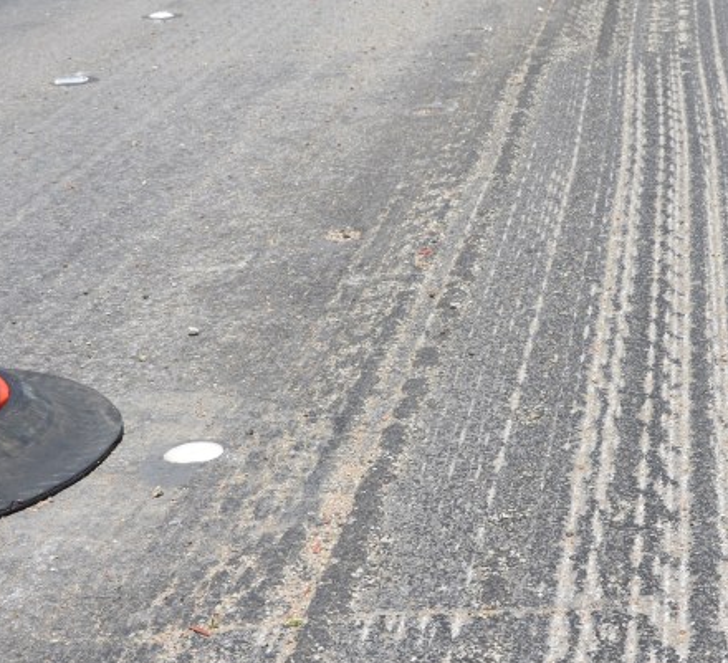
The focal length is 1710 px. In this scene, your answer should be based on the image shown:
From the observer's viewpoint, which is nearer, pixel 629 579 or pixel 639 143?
pixel 629 579

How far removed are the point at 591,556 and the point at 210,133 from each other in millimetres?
3997

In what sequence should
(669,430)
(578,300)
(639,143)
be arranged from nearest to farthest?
1. (669,430)
2. (578,300)
3. (639,143)

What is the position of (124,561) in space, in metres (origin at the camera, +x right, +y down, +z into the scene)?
(-0.45, 0.43, 3.21)

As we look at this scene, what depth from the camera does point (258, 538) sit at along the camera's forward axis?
3284 millimetres

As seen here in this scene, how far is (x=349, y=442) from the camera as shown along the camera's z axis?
3734 millimetres

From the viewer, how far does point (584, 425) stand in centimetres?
378

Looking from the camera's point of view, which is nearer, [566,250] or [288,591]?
[288,591]

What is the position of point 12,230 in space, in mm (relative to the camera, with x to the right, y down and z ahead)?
(-1154, -332, 5567)

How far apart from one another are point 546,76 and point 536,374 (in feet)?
11.6

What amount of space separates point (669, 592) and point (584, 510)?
1.23 ft

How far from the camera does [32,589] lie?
3114 millimetres

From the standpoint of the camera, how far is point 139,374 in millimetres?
4245

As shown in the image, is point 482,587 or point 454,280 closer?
point 482,587

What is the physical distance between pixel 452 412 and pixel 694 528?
78cm

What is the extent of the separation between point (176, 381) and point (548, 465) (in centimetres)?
106

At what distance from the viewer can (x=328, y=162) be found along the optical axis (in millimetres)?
6252

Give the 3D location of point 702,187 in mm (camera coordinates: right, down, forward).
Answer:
(1114, -474, 5660)

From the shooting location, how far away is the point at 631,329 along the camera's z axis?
436cm

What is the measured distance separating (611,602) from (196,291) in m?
2.17

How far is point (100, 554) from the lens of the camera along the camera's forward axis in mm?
3245

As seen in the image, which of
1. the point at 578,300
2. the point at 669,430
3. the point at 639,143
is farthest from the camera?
the point at 639,143

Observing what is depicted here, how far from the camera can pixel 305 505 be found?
3422mm
